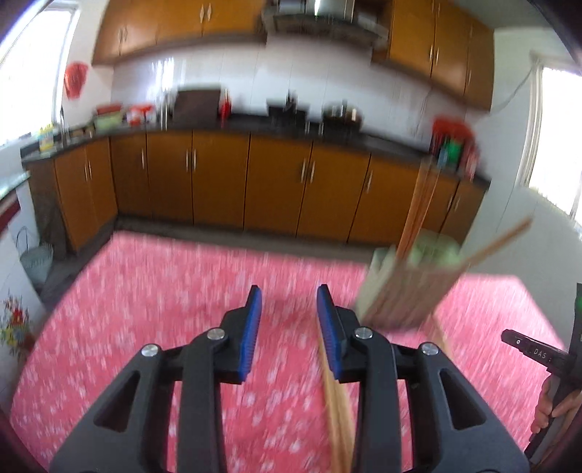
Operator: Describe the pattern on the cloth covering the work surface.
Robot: It has small, pale figures repeated across a pink background.
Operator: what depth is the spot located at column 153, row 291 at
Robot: around 0.30 metres
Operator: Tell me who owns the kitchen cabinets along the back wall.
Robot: I can't tell who owns the cabinets from a photo.
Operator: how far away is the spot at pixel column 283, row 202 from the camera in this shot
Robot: around 1.46 metres
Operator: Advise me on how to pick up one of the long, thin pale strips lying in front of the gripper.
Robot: Close the fingers gently across its narrow width near the middle, then lift it slowly so it stays balanced.
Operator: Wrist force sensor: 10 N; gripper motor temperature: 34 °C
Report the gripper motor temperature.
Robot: The gripper motor temperature is 34 °C.
